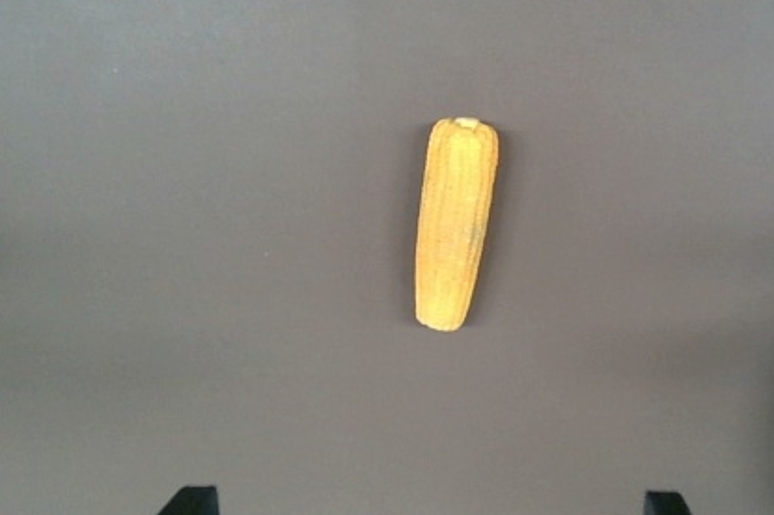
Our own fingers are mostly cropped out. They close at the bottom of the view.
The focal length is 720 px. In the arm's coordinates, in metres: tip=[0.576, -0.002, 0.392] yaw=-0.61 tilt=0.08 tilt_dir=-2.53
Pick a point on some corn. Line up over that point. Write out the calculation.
Corn: at (457, 224)
Where the gripper would land: (478, 235)
Gap right in the image: about -0.014 m
Gap up in the image: about 0.010 m
Image right, in the arm's axes = (cos(yaw), sin(yaw)) = (cos(-0.61), sin(-0.61)) = (0.820, -0.573)
Image up, in the arm's axes = (-sin(yaw), cos(yaw)) = (0.573, 0.820)
Move = gap right * image right + gap up * image up = -0.014 * (0.820, -0.573) + 0.010 * (0.573, 0.820) = (-0.006, 0.016) m
New position = tip + move = (0.576, -0.002) + (-0.006, 0.016) = (0.570, 0.014) m
Distance to move = sqrt((-0.006)^2 + 0.016^2) = 0.017 m
Already lined up (within 0.02 m)? 0.017 < 0.02, so yes
